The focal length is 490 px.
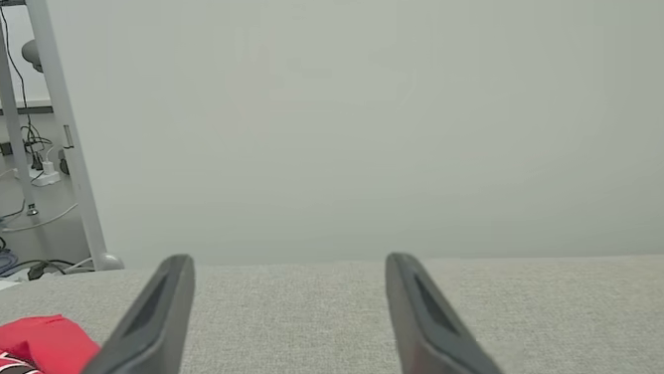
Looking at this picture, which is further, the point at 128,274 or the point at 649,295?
the point at 128,274

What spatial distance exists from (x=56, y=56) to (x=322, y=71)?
14.11 inches

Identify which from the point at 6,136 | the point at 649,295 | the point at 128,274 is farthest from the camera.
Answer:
the point at 6,136

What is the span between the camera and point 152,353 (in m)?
0.072

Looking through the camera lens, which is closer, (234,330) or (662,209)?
(234,330)

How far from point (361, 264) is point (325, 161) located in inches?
8.59

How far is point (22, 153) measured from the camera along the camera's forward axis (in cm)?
146.4

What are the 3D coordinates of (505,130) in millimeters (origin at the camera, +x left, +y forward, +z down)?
(-224, 679, -72)

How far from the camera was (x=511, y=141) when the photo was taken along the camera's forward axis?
0.686 meters

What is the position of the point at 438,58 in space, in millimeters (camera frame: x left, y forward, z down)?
(-130, 642, -158)

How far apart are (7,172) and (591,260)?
2.207 m

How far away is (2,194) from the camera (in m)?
1.711

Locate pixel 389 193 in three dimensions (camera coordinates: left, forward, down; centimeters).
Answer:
(-8.0, 71.1, 1.0)

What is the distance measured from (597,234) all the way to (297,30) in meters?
0.513

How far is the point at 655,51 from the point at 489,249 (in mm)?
315

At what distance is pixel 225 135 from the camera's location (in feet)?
2.212

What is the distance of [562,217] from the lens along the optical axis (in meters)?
0.731

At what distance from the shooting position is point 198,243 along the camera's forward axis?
29.05 inches

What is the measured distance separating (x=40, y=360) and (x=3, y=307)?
20.0 cm

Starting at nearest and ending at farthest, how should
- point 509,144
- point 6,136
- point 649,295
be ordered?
point 649,295
point 509,144
point 6,136

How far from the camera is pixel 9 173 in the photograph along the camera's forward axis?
195.2cm

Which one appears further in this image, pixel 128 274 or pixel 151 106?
pixel 151 106

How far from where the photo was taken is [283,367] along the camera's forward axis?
0.331m
